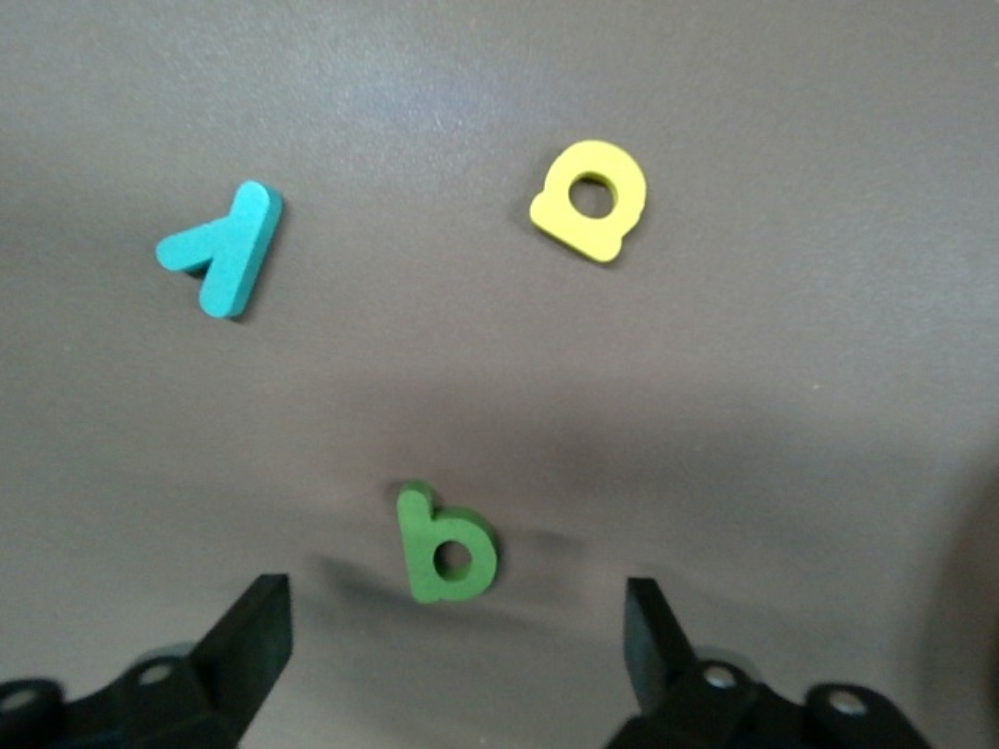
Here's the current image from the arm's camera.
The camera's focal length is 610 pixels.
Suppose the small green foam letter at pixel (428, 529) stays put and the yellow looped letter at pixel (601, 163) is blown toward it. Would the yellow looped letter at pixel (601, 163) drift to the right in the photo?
no
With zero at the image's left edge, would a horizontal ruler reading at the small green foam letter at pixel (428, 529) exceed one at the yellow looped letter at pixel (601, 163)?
no
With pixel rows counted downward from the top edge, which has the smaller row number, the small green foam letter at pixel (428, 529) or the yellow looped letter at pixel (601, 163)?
the yellow looped letter
